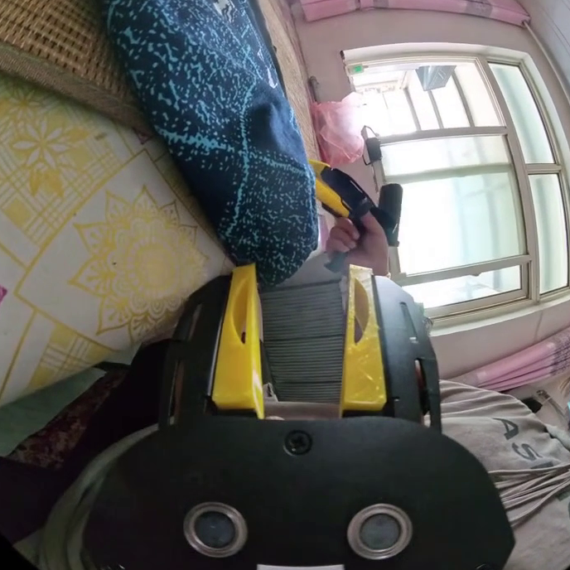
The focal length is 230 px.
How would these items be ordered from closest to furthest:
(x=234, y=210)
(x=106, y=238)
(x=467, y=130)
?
(x=106, y=238) < (x=234, y=210) < (x=467, y=130)

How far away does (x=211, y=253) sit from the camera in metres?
0.22

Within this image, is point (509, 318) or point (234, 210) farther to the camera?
point (509, 318)

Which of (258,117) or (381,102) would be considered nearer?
(258,117)

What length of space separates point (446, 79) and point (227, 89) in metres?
2.85

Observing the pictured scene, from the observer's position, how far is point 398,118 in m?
1.66

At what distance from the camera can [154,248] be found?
0.495 ft

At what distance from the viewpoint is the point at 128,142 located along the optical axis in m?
0.12

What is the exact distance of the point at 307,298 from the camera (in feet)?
6.70

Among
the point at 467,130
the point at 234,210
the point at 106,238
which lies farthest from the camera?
the point at 467,130

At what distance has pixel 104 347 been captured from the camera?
0.11 m

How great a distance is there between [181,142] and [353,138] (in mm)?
1543

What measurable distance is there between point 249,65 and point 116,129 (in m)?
0.19

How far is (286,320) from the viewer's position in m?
2.16

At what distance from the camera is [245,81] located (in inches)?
6.52

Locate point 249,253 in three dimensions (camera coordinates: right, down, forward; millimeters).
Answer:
(-36, -32, 231)

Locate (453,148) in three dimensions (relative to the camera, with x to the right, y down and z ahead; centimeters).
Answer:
(155.5, -124.7, 156.2)

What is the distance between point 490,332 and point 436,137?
6.441ft

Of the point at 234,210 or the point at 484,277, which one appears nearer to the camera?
the point at 234,210

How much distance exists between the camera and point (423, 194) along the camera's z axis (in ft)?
5.90

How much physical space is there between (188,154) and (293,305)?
197.3cm

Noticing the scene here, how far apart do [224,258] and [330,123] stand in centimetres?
143.3

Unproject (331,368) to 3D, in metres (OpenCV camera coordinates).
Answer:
(0.458, 0.840, 2.240)
